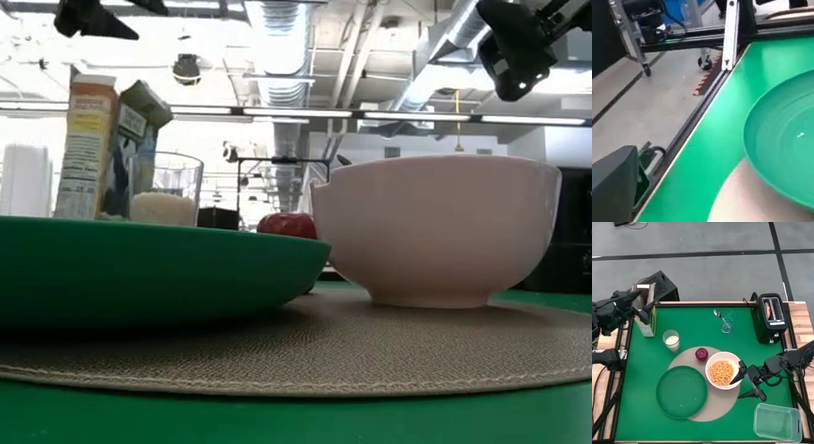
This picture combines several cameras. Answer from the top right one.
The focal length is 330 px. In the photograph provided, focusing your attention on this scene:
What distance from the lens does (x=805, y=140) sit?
387 mm

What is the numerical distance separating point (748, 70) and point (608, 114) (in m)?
2.09

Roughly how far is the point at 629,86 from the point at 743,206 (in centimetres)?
264.8

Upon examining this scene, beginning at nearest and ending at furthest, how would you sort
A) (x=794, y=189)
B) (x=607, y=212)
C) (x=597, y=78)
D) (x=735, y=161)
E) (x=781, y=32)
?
(x=607, y=212)
(x=794, y=189)
(x=735, y=161)
(x=781, y=32)
(x=597, y=78)

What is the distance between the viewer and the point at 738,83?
1.883ft

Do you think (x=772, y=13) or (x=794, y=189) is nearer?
(x=794, y=189)

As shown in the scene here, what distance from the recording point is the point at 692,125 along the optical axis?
504mm

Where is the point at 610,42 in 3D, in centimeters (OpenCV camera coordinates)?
(-95.7, -70.8, 335.1)

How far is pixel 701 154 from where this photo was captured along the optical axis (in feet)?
1.44

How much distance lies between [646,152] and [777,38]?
1.353 ft

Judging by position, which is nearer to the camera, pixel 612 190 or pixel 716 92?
pixel 612 190

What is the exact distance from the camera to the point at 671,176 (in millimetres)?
421

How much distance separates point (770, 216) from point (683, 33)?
0.59 m

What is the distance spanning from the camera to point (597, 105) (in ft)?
8.90

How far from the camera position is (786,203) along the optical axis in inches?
13.19

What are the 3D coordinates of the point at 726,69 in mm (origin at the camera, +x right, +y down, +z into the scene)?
(45, -80, 631)

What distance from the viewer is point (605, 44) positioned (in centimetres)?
327.6

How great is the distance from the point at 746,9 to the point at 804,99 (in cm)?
32.3

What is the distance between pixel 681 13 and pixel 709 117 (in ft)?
8.47

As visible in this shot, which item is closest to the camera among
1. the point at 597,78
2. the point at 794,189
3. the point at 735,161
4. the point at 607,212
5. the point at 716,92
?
the point at 607,212

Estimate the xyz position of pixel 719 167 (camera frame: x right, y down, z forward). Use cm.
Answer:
(2.0, 7.0, 40.9)

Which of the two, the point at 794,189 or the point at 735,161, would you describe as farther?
the point at 735,161

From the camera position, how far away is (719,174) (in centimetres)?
39.8
